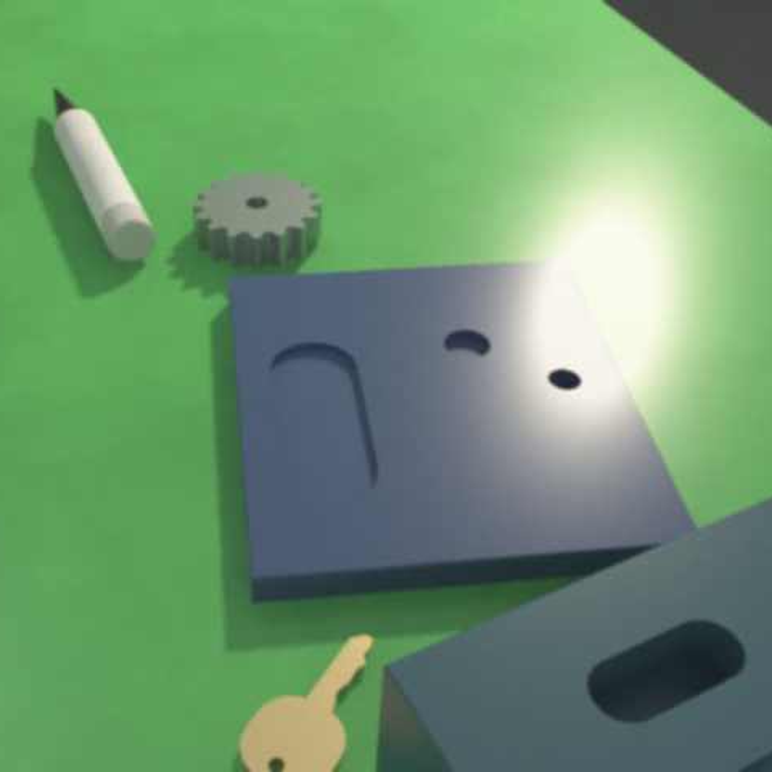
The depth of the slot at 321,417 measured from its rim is 0.3 centimetres.
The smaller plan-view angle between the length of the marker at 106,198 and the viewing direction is 27°.
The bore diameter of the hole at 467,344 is 1.6 centimetres.
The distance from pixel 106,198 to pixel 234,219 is 5.1 centimetres.
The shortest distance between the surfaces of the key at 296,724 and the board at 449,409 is 1.5 centimetres.
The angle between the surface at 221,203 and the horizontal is 0°.
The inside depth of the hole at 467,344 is 0.4 centimetres.
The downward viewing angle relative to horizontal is 41°.
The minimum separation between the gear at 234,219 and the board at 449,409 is 1.8 centimetres.
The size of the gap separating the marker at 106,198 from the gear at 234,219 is 1.6 centimetres.
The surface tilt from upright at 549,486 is 90°.
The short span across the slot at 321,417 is 2.9 centimetres.
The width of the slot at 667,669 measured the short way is 1.6 centimetres.
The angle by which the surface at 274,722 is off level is 0°.
